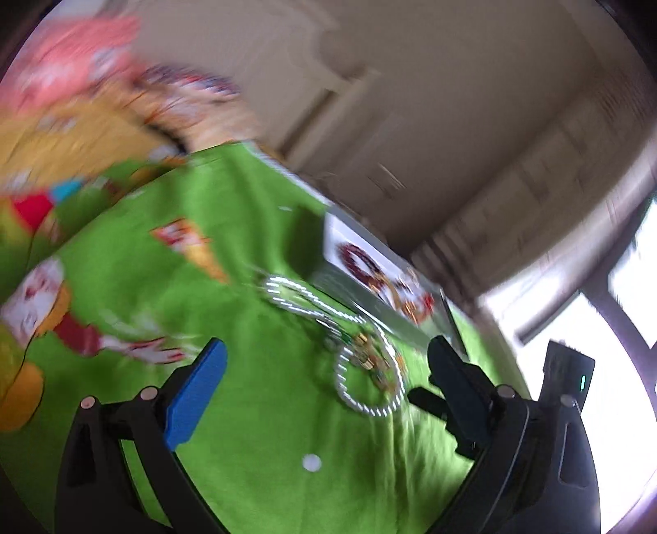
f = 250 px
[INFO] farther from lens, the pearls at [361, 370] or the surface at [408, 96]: the surface at [408, 96]
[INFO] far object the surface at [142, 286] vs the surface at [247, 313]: the surface at [247, 313]
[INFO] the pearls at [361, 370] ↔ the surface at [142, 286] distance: 18.5 cm
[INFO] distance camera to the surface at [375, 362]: 22.0 cm
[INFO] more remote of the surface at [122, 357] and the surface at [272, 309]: the surface at [272, 309]
